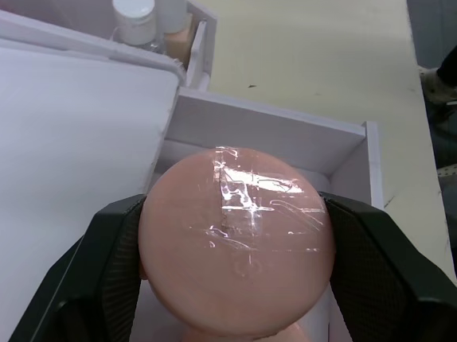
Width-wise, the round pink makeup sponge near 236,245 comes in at 0.054 m.
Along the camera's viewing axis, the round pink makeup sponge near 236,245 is 0.082 m out.
